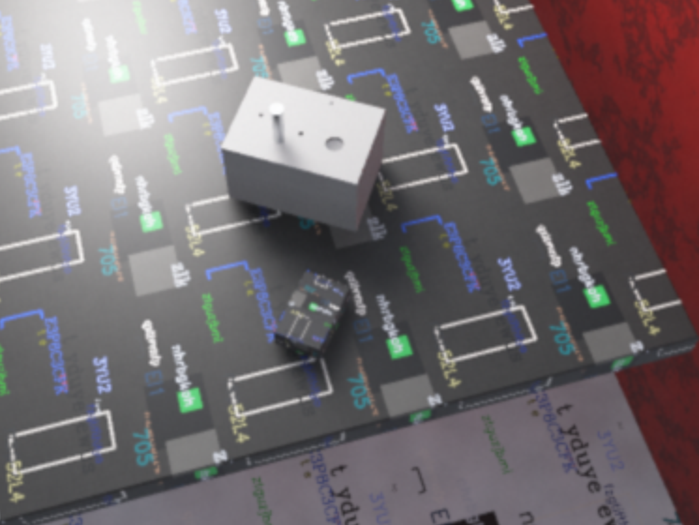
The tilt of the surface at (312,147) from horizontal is 1 degree.
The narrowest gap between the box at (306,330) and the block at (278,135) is 6.2 cm.
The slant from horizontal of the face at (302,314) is 0 degrees.
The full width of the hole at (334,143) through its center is 1.6 cm.
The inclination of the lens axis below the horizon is 60 degrees.
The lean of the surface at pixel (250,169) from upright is 0 degrees.
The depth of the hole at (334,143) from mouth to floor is 0.5 cm.
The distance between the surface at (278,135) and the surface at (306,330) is 16.7 cm.
